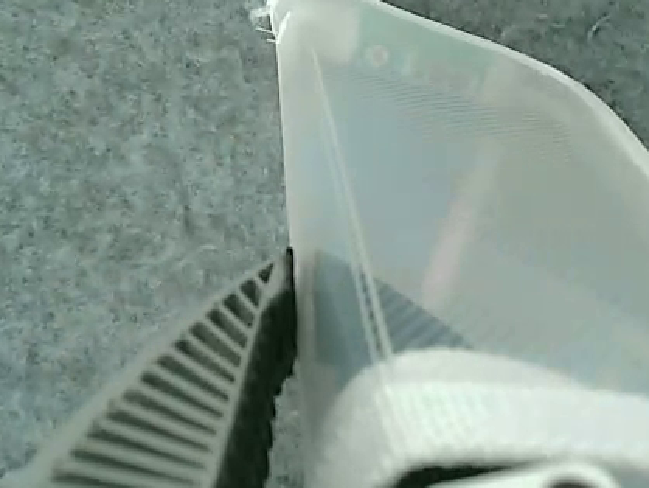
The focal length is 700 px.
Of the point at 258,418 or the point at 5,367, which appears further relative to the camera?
the point at 5,367

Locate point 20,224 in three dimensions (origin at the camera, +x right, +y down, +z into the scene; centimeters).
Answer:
(-10.5, -0.7, 25.3)

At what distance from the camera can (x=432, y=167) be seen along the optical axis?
0.815 feet

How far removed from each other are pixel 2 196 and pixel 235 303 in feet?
0.54

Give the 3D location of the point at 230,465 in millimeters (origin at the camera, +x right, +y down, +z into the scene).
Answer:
(-11, 27, 88)

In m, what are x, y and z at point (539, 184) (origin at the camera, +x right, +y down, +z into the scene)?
(0.082, -0.023, 0.263)

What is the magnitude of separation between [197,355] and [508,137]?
0.19m

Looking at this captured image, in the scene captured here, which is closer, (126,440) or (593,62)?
(126,440)

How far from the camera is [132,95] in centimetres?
25.1

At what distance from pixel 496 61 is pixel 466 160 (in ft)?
0.14

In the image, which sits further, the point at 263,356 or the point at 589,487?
the point at 263,356

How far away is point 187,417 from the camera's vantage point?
0.303 ft

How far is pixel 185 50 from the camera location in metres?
0.25

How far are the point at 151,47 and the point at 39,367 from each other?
0.12 meters

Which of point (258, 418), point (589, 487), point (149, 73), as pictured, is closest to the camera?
point (589, 487)

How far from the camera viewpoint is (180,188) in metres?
0.26

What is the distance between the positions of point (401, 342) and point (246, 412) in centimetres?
2.3

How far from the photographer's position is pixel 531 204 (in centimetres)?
25.8

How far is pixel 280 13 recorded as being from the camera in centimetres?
25.0

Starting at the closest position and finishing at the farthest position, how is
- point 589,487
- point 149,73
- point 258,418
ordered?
point 589,487, point 258,418, point 149,73

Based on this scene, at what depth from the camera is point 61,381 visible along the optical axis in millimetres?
263

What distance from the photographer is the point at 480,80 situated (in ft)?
0.86

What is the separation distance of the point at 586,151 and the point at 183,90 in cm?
15.6
